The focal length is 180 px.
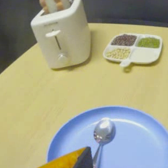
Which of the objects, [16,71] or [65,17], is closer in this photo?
[65,17]

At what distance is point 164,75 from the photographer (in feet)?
1.272

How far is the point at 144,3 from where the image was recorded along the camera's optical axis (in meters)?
0.590

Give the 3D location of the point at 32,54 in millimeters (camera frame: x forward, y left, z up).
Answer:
(665, 206, 127)

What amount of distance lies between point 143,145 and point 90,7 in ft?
2.287

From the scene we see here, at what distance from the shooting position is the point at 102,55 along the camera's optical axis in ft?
1.720

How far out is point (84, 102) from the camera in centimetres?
39.4

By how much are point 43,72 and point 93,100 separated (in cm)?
22.5

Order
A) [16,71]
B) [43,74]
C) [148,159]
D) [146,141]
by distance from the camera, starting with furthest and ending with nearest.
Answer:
[16,71]
[43,74]
[146,141]
[148,159]

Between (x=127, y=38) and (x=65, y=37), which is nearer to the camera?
(x=65, y=37)

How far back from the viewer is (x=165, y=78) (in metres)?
0.380

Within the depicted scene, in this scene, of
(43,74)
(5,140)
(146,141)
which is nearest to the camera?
(146,141)

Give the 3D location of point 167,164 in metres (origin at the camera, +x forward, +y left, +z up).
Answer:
(0.218, -0.115, -0.140)

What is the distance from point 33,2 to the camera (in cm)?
83.1

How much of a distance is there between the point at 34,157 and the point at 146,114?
23.9cm

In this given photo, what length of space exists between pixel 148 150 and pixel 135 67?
25.7cm

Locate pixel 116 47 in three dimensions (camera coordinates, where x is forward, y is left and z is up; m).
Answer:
(0.505, -0.092, 0.122)

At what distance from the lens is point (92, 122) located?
326 mm

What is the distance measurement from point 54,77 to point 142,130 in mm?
304

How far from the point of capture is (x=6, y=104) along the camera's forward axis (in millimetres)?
471

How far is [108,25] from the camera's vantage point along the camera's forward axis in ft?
2.327

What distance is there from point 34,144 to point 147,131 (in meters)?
0.229

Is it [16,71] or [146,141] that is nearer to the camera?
[146,141]
